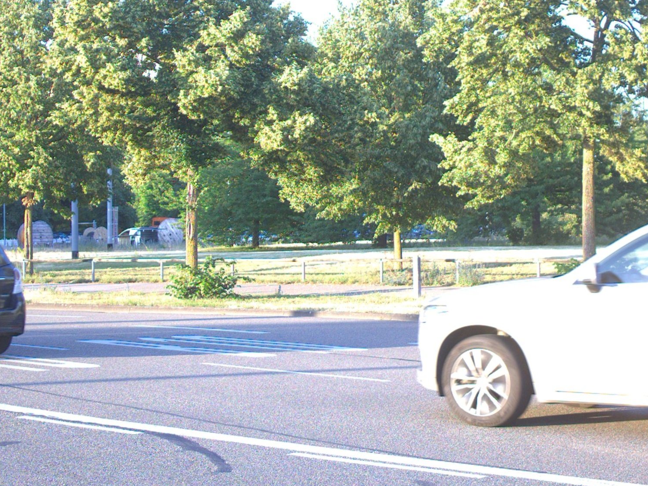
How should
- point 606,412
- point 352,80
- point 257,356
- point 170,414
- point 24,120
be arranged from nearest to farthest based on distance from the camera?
point 606,412, point 170,414, point 257,356, point 352,80, point 24,120

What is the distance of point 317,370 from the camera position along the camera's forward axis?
55.1 ft

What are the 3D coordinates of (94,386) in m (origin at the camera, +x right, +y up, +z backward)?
(-2.29, -1.42, -14.79)

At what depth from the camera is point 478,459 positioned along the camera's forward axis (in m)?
10.2

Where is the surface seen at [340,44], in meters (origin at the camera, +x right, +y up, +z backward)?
(0.44, 5.21, -39.29)

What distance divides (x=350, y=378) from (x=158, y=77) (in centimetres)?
1800

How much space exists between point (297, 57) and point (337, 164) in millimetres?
2665

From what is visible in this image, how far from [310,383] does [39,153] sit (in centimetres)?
3080

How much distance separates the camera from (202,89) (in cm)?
3139

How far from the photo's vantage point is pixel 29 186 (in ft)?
150

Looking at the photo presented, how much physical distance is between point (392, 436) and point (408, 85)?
1084 inches

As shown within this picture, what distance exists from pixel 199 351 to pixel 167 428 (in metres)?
7.77

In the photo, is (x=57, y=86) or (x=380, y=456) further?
(x=57, y=86)

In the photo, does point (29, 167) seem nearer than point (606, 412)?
No

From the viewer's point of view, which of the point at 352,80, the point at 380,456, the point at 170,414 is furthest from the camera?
the point at 352,80

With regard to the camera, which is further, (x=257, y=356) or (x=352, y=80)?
(x=352, y=80)

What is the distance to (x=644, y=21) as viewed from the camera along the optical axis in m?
28.1

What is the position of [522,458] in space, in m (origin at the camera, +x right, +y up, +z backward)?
(1.37, -1.47, -10.27)

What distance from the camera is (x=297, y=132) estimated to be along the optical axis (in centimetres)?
3189

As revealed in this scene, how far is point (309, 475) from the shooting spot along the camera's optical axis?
31.0ft

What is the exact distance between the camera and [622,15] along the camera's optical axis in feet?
82.4

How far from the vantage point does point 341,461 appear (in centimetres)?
1005

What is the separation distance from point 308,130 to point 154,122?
137 inches
